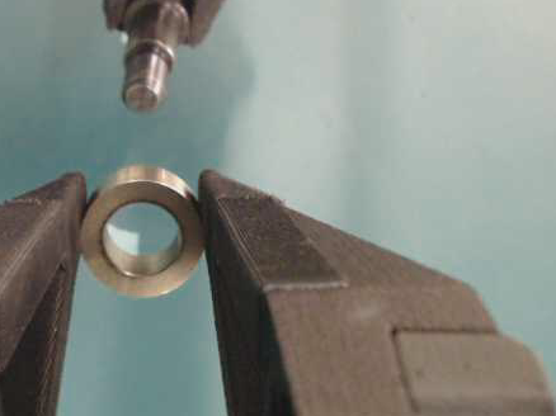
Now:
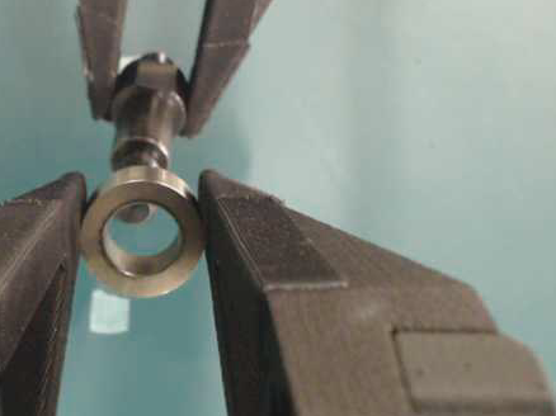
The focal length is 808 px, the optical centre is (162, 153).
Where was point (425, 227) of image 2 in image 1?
[414, 166]
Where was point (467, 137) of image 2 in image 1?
[455, 84]
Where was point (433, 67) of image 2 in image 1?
[423, 19]
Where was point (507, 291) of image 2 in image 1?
[490, 225]
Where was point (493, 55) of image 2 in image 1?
[480, 8]
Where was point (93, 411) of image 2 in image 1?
[104, 330]
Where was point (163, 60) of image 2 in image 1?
out of view
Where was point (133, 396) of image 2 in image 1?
[142, 317]
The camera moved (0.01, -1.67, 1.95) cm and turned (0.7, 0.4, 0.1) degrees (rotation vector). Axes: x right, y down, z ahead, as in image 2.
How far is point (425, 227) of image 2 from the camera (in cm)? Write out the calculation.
Same point in image 1: (414, 166)
Lens distortion: small
With the camera's turn undone = (414, 166) rotated by (-0.7, -0.4, -0.1) degrees = (408, 175)
Shift in y = 175 - 227 = -52 px
Pixels from centre = 175 - 153 = 22 px
Depth = (focal length * move down - pixels from centre * move ahead) / shift = (808 * (-1.67) - 22 * 1.95) / (-52) = (-1349.36 - 42.9) / (-52) = -1392.26 / (-52) = 26.8 cm
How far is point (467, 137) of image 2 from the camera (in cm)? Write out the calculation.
Same point in image 1: (455, 84)
Lens distortion: small
With the camera's turn undone = (455, 84) rotated by (-0.7, -0.4, -0.1) degrees = (448, 94)
Shift in y = 94 - 137 = -43 px
Pixels from centre = 94 - 153 = -59 px
Depth = (focal length * move down - pixels from centre * move ahead) / shift = (808 * (-1.67) - (-59) * 1.95) / (-43) = (-1349.36 - (-115.05)) / (-43) = -1234.31 / (-43) = 28.7 cm
